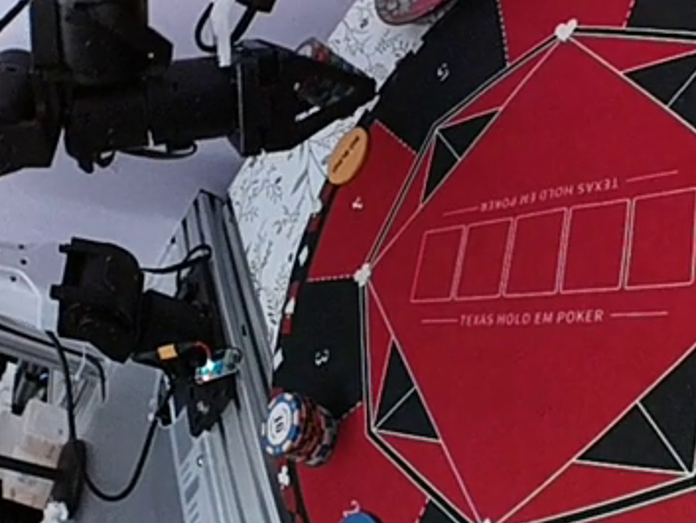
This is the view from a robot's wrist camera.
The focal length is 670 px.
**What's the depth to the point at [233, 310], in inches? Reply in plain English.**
The camera is separated from the point at [233, 310] by 23.6 in.

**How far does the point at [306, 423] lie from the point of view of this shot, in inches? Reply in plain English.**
Seen from the camera, the point at [306, 423] lies at a depth of 15.8 in.

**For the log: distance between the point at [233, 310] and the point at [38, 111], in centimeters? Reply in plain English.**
The distance of the point at [233, 310] from the point at [38, 111] is about 27.1 cm.

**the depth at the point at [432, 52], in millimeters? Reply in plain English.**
The distance between the lens and the point at [432, 52] is 482 mm.

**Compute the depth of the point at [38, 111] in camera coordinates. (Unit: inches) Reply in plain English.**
Relative to the camera, the point at [38, 111] sits at a depth of 15.1 in.

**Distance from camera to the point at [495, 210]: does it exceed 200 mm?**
yep

